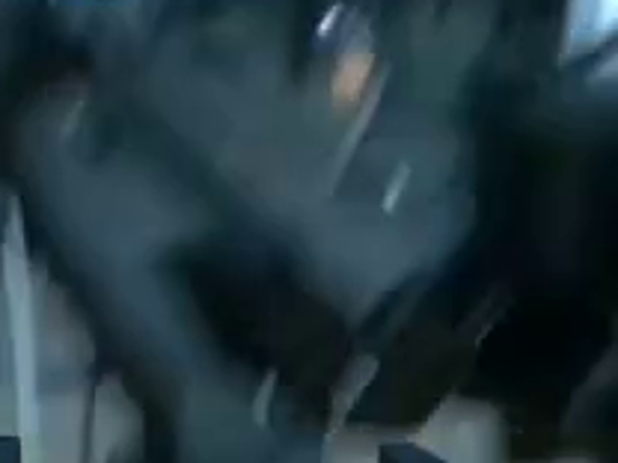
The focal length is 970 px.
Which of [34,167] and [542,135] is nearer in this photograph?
[542,135]

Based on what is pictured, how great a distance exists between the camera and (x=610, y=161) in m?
0.298

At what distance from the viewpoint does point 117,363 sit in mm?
422

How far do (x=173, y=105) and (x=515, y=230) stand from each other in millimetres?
150

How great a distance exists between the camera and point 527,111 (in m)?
0.304

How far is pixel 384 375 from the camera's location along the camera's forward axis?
0.343 metres

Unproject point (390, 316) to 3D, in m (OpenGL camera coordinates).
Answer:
(0.026, -0.029, -0.335)

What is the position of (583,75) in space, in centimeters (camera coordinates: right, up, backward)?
(7.6, 4.4, -30.3)

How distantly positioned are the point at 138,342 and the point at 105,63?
0.120 metres

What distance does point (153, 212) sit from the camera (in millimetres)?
417

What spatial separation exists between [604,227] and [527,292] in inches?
1.31

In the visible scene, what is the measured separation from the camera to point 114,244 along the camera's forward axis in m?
0.416

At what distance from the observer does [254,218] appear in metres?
0.374

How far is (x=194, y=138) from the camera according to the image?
39.0 centimetres

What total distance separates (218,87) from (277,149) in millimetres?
42

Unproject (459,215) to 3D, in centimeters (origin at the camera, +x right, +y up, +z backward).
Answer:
(4.8, 0.5, -34.3)

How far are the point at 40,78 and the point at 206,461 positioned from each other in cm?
18.2

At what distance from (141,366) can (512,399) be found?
0.159 metres

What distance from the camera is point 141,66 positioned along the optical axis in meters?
0.403
